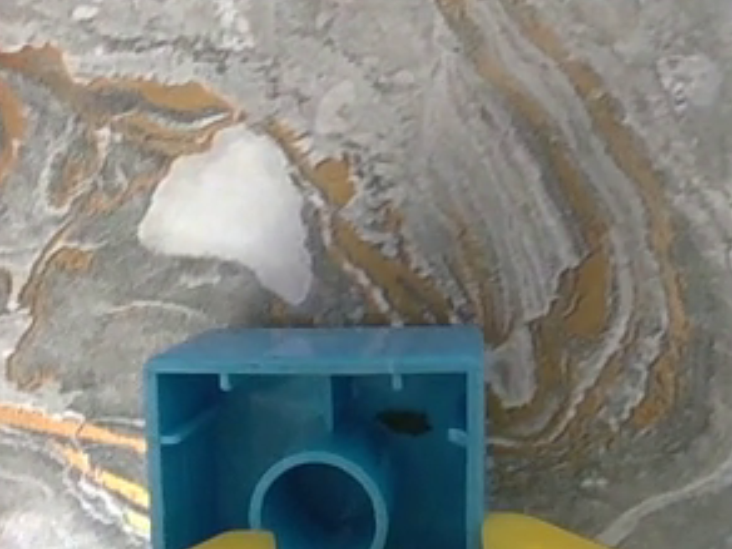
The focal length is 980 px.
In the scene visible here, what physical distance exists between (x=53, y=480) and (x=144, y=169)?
3.9 centimetres

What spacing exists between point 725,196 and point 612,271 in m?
0.01

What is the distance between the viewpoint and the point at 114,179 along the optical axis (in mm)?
116

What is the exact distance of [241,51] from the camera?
0.370ft

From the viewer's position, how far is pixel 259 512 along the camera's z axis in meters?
0.09

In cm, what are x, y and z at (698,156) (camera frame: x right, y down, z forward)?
(3.7, -1.3, 10.7)

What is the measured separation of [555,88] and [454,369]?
0.120ft

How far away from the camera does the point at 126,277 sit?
4.60 inches

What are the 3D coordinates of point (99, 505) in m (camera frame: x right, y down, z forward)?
(-0.032, 0.028, 0.120)

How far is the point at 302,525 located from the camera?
0.321 ft

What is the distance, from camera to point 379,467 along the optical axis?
3.76 inches

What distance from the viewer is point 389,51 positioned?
11.1 cm

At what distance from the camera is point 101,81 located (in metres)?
0.12

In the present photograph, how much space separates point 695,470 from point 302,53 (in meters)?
0.07

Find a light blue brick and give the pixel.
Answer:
(317, 467)
